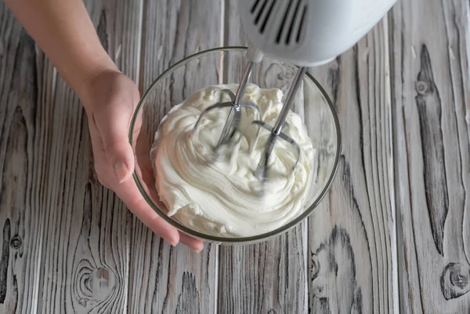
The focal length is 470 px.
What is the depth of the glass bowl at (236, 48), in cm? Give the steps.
Edges: (129, 144), (341, 144)
Actual span ≈ 29.7 cm
Apparent span = 341 - 129 = 212 px
Distance = focal length * actual span / apparent span = 470 * 29.7 / 212 = 65.8 cm
